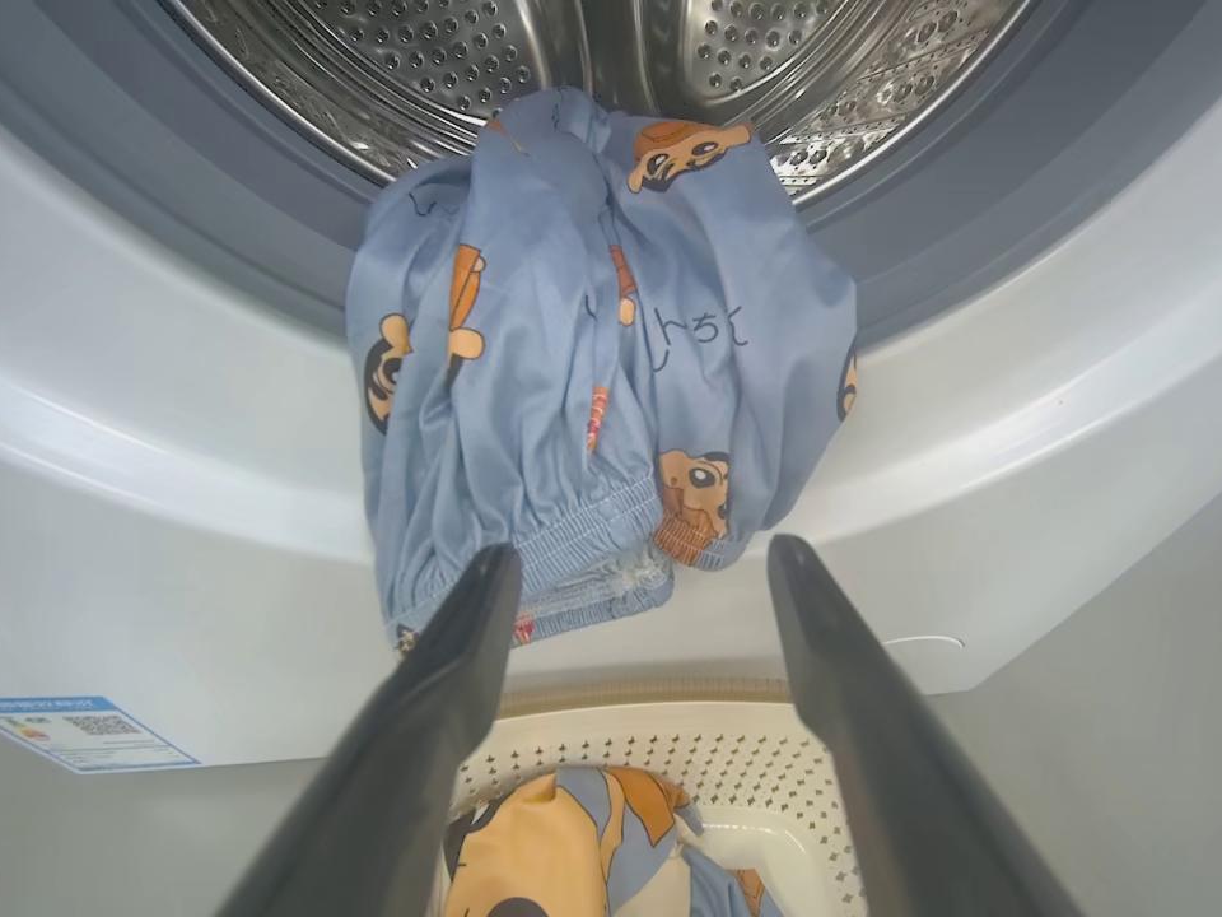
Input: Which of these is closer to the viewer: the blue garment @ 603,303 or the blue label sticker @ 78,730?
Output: The closer one is the blue garment.
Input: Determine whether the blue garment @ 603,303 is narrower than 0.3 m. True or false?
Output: True.
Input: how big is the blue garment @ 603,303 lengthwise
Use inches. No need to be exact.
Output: Best guess, 8 in.
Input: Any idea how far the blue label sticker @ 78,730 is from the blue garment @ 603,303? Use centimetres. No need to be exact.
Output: Estimated: 33 cm.
